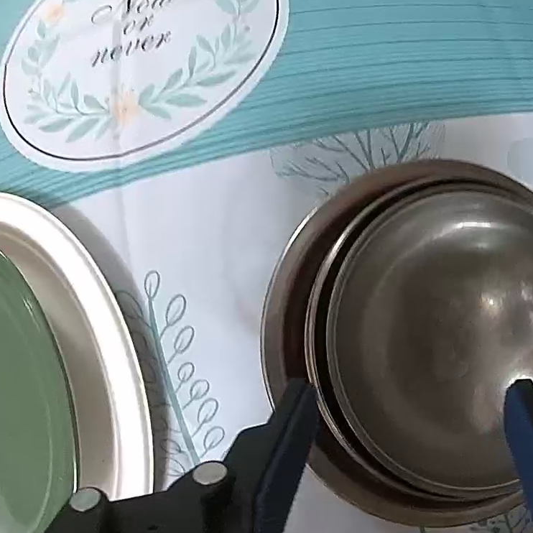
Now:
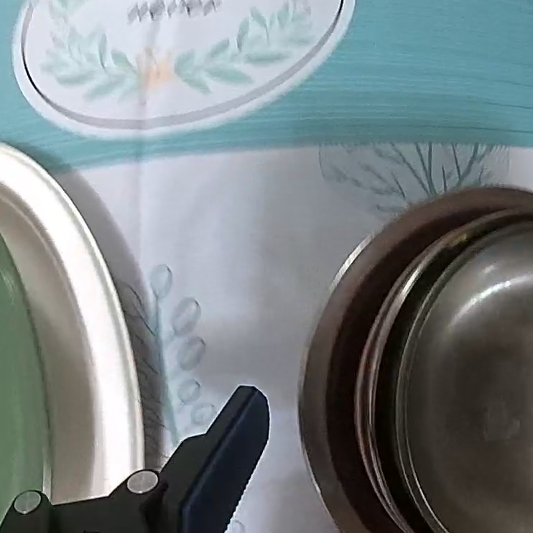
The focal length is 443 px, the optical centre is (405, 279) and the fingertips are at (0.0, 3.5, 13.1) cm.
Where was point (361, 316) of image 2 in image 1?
[304, 286]
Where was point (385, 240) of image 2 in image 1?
[322, 218]
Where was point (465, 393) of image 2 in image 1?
[403, 343]
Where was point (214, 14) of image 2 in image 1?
[165, 47]
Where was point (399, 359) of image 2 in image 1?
[326, 318]
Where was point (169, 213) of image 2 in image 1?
[151, 227]
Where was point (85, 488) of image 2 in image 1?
[109, 469]
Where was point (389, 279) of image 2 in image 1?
[325, 251]
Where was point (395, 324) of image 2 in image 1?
[324, 287]
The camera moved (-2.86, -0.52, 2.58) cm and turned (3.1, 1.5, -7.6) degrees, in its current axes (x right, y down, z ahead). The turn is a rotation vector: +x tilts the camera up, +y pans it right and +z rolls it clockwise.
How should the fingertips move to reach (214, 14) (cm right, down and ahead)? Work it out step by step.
Match in image 1: (165, 47)
Lens distortion: too large to triangulate
Depth by eye ≈ 18.6 cm
Right of the camera ≈ -10.0 cm
Down from the camera ≈ -13.8 cm
From the fingertips = (right, down, depth) - fingertips = (-10.0, -13.8, 18.6) - (0.0, 3.5, 13.1) = (-10.0, -17.3, 5.5) cm
Would closing now pinch that exact spot? no
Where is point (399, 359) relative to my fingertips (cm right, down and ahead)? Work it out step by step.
Match in image 1: (326, 318)
Lens distortion: small
With the camera's turn undone = (326, 318) rotated by (-3.1, -1.5, 7.6) degrees = (307, 331)
Shift in x = 307 - 399 = -92 px
Pixels from centre = 307 - 405 = -98 px
Depth = (focal length × move right - pixels from centre × move ahead) / shift = (443 × (-2.86) - (-98) × 2.58) / (-92) = (-1266.98 - (-252.84)) / (-92) = -1014.14 / (-92) = 11.0 cm
Right of the camera = (x - centre x) × depth / focal length = (399 - 405) × 11.0 / 443 = -0.1 cm
Down from the camera = (y - centre y) × depth / focal length = (359 - 279) × 11.0 / 443 = 2.0 cm
From the fingertips = (right, down, depth) - fingertips = (-0.1, 2.0, 11.0) - (0.0, 3.5, 13.1) = (-0.1, -1.5, -2.1) cm
Would closing now pinch that exact spot? no
